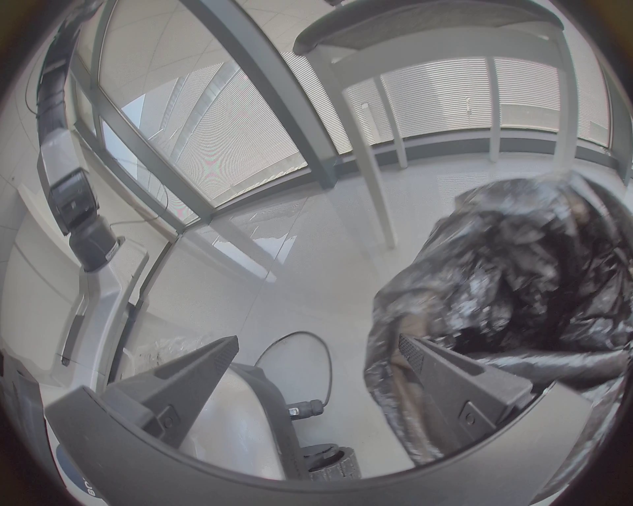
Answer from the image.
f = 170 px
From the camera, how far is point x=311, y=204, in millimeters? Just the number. 730
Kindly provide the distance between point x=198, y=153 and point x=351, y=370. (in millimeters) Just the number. 1438
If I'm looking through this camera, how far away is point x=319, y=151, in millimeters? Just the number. 621
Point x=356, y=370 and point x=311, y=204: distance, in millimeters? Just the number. 632
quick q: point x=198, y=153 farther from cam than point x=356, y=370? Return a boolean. true
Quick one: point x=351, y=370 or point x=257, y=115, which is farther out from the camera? point x=257, y=115
